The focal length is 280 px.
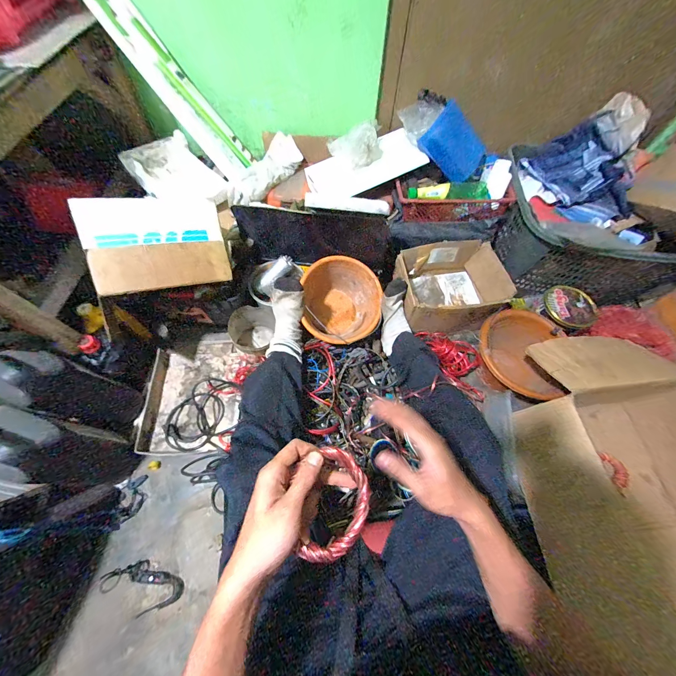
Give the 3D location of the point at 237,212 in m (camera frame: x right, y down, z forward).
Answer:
(-0.271, -0.339, 0.765)

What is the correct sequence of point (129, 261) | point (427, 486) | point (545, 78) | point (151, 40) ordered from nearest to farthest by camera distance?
point (427, 486), point (129, 261), point (151, 40), point (545, 78)

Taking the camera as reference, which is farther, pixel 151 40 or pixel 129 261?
pixel 151 40

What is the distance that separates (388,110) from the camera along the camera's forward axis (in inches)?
33.53

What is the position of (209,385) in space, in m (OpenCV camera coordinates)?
(-0.390, 0.143, 0.862)

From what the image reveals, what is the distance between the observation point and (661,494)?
734 mm

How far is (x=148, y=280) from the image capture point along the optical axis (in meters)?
0.629

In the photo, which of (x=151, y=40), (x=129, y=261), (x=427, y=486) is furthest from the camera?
(x=151, y=40)

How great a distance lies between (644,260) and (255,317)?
3.638ft

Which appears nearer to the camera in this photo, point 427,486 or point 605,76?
point 427,486

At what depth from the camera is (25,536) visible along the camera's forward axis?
57.4cm

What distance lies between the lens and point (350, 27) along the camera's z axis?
2.282 ft

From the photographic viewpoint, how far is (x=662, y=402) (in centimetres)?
69.2

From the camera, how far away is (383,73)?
77.8 cm

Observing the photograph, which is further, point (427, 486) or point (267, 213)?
point (267, 213)

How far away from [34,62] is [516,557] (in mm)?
1152

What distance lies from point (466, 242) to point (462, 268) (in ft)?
0.286

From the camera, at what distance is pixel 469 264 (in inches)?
36.92

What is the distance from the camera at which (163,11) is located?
66.9 centimetres

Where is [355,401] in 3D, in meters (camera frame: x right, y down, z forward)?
(0.045, 0.165, 0.738)

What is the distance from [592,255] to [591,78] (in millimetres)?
454

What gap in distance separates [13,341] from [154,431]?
0.371 meters

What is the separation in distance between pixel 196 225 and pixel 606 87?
1122mm
